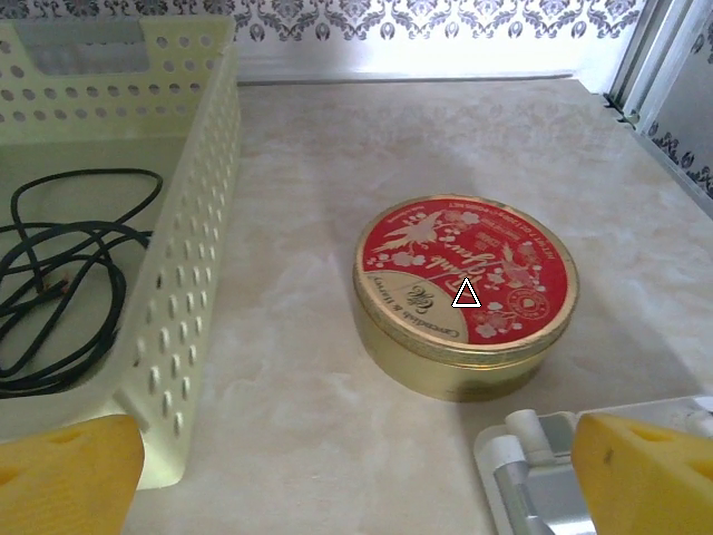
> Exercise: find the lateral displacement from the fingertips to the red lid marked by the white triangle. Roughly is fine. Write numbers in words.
Forty-five millimetres to the right.
